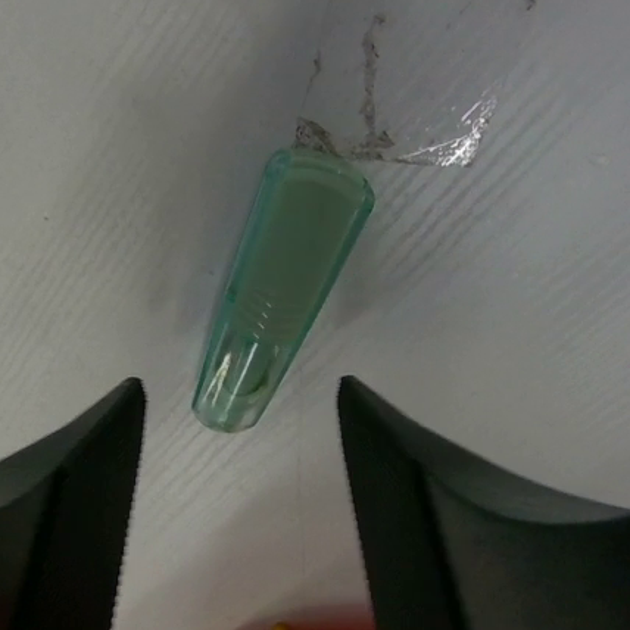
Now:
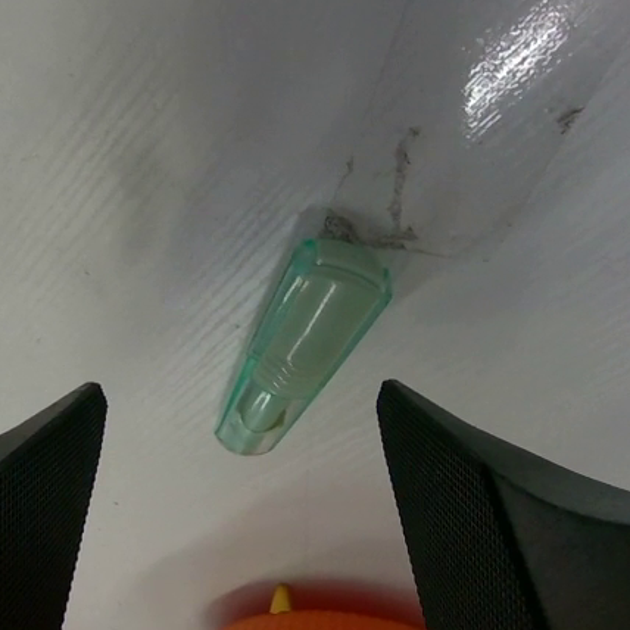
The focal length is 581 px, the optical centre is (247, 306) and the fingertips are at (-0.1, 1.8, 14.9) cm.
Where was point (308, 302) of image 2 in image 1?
[283, 217]
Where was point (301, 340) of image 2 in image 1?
[280, 267]
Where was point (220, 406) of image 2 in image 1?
[197, 374]
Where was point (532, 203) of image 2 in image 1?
[507, 93]
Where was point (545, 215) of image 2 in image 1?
[522, 107]
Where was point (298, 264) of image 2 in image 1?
[270, 173]
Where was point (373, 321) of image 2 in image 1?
[354, 239]
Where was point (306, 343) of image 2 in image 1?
[287, 270]
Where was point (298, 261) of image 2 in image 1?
[270, 170]
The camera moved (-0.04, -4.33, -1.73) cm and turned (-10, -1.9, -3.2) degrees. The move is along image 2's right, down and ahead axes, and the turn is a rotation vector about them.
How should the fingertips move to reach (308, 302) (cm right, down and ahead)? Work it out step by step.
Match in image 1: (283, 217)
Lens distortion: small
Without the rotation = (283, 217) rotated by (10, 1.9, 3.2) degrees = (312, 112)
Shift in y = 112 - 302 = -190 px
Pixels from centre = 112 - 306 = -194 px
Depth = (focal length · move down - pixels from centre · move ahead) / shift = (581 · (-4.33) - (-194) · (-1.73)) / (-190) = (-2515.73 - 335.62) / (-190) = -2851.35 / (-190) = 15.0 cm
Right of the camera = (x - centre x) · depth / focal length = (308 - 247) · 15.0 / 581 = 1.6 cm
Down from the camera = (y - centre y) · depth / focal length = (302 - 306) · 15.0 / 581 = -0.1 cm
Offset = (right, down, depth) - fingertips = (1.6, -0.1, 15.0) - (-0.1, 1.8, 14.9) = (1.7, -1.9, 0.1) cm
Between the fingers? no
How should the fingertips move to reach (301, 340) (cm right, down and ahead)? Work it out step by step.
Match in image 1: (280, 267)
Lens distortion: small
Without the rotation = (280, 267) rotated by (10, 1.9, 3.2) degrees = (306, 165)
Shift in y = 165 - 340 = -175 px
Pixels from centre = 165 - 306 = -141 px
Depth = (focal length · move down - pixels from centre · move ahead) / shift = (581 · (-4.33) - (-141) · (-1.73)) / (-175) = (-2515.73 - 243.93) / (-175) = -2759.66 / (-175) = 15.8 cm
Right of the camera = (x - centre x) · depth / focal length = (301 - 247) · 15.8 / 581 = 1.5 cm
Down from the camera = (y - centre y) · depth / focal length = (340 - 306) · 15.8 / 581 = 0.9 cm
Offset = (right, down, depth) - fingertips = (1.5, 0.9, 15.8) - (-0.1, 1.8, 14.9) = (1.6, -0.9, 0.9) cm
Between the fingers? maybe
